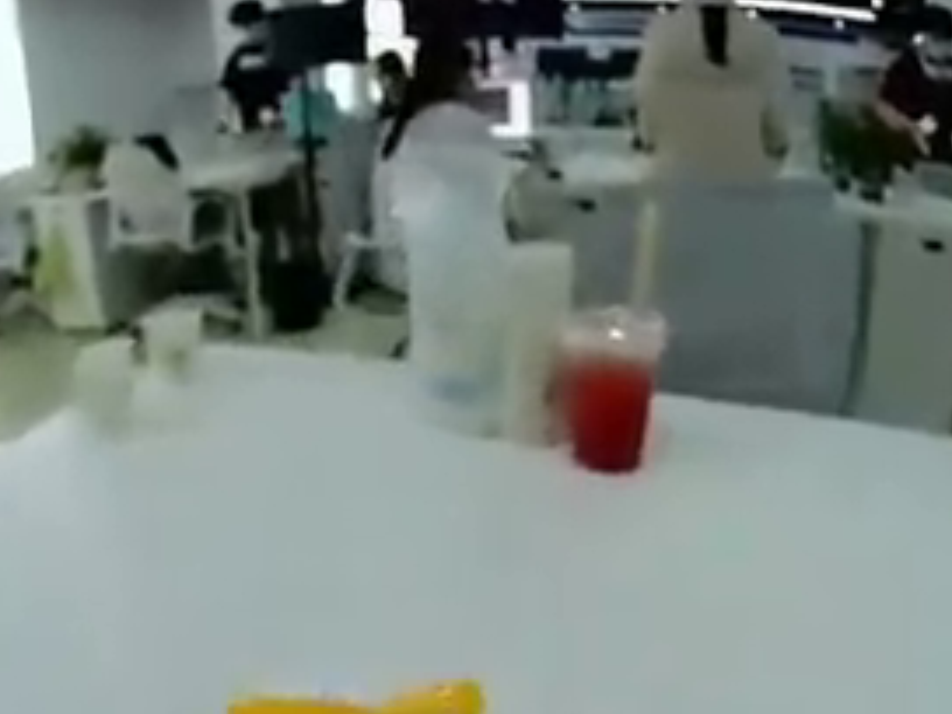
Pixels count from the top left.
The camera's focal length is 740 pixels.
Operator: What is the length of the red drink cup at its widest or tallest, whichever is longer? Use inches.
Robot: 5.3 inches
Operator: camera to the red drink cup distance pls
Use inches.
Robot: 22.5 inches
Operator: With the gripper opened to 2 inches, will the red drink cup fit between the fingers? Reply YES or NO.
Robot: NO
